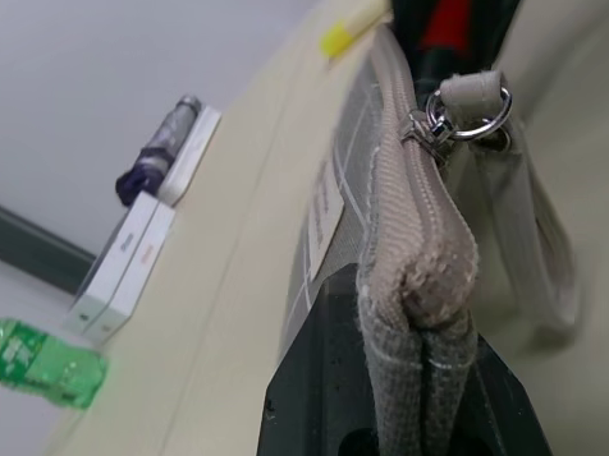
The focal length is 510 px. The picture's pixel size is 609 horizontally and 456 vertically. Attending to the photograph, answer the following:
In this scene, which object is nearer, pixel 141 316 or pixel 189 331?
pixel 189 331

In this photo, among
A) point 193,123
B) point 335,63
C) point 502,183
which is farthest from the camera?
point 193,123

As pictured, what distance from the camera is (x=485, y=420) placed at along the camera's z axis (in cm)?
6.0

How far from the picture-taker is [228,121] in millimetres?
730

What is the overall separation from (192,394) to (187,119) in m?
0.539

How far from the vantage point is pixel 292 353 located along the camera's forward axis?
0.071 m

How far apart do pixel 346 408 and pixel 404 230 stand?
0.075 feet

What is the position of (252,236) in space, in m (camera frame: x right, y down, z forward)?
(-0.037, 0.007, 0.371)

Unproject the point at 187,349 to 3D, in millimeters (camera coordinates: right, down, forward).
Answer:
(-81, 85, 353)

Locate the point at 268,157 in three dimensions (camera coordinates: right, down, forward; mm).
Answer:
(-32, -62, 454)

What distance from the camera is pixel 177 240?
56.4 centimetres

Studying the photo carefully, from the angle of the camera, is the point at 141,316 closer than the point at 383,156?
No

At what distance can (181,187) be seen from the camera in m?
0.683

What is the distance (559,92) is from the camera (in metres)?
0.176

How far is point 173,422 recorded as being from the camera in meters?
0.305

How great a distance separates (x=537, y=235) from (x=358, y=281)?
0.066 m

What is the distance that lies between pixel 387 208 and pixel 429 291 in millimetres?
15

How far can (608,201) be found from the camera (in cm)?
13.3

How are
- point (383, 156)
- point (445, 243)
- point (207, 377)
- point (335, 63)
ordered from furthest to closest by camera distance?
point (335, 63) > point (207, 377) > point (383, 156) > point (445, 243)

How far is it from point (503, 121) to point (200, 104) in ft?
2.509

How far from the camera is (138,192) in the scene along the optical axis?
655 millimetres

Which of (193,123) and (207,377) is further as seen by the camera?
(193,123)

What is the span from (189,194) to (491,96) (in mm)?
593
